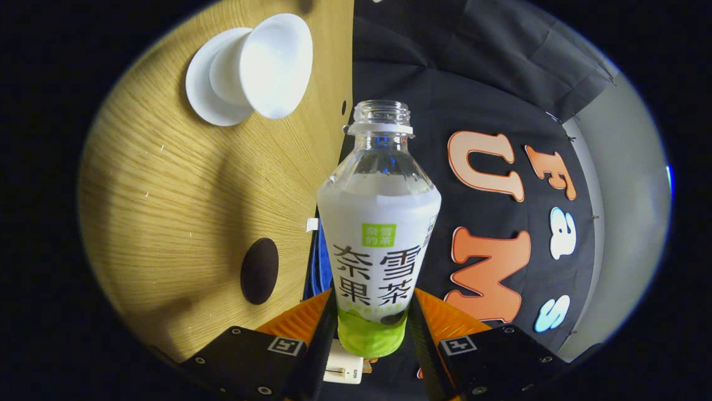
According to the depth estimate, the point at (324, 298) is 11.9 cm from the camera.
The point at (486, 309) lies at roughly 38.8 cm from the camera.
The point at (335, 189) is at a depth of 7.8 cm.
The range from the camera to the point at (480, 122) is 59.5 cm.
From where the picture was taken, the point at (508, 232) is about 46.2 cm away.
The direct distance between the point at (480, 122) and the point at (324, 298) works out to 80.2 cm.
